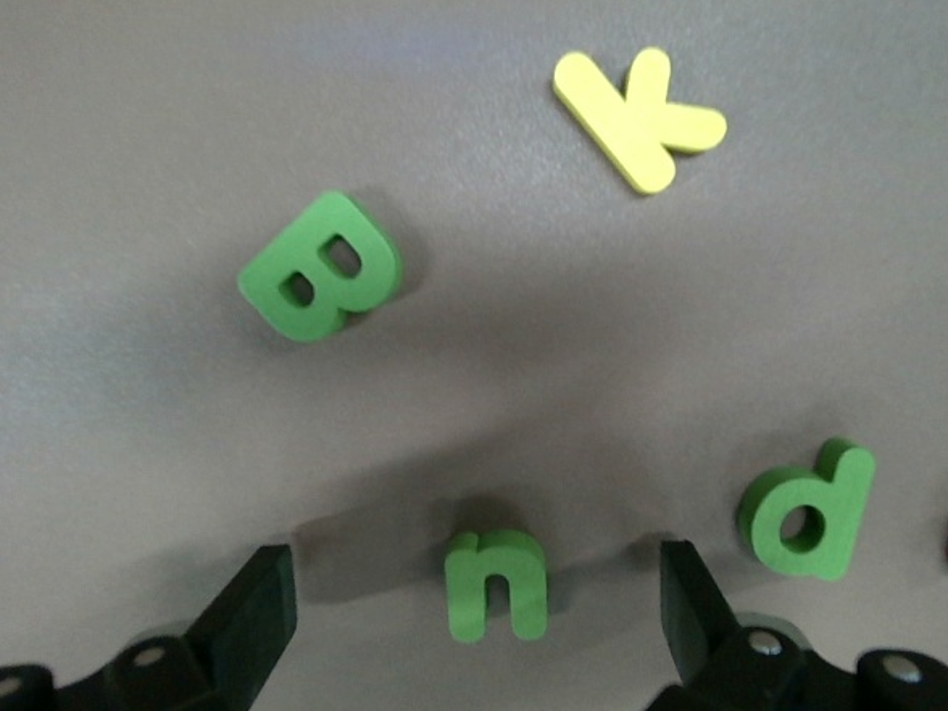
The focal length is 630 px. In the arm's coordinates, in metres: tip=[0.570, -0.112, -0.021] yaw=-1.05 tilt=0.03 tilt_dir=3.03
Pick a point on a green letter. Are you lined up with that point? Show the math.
Green letter: pixel (299, 252)
Spot straight below the gripper: (478, 553)
Offset right in the image ~ -0.035 m
Offset up in the image ~ 0.080 m
Image right, in the arm's axes = (cos(yaw), sin(yaw)) = (cos(-1.05), sin(-1.05)) = (0.498, -0.867)
Image up, in the arm's axes = (-sin(yaw), cos(yaw)) = (0.867, 0.498)
Move = offset right * image right + offset up * image up = -0.035 * (0.498, -0.867) + 0.080 * (0.867, 0.498) = (0.052, 0.070) m
Target = tip + move = (0.570, -0.112) + (0.052, 0.070) = (0.622, -0.042) m
Length of the move = sqrt(0.052**2 + 0.070**2) = 0.087 m
Lined up (within 0.02 m)? 0.087 >= 0.02, so no
